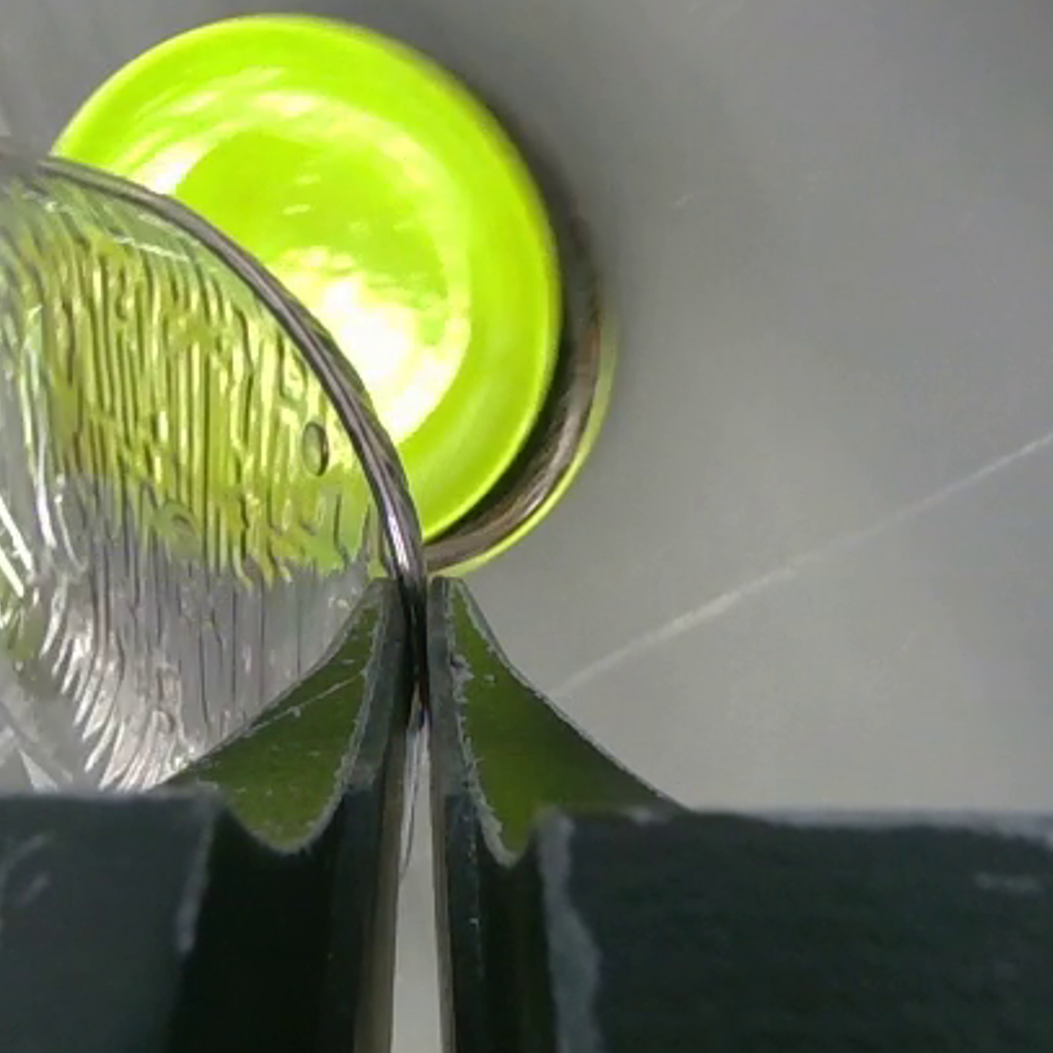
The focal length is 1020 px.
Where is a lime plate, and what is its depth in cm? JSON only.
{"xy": [368, 221], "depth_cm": 27.6}
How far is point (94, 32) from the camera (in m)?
0.335
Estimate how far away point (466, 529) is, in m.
0.297
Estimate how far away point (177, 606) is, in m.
0.191
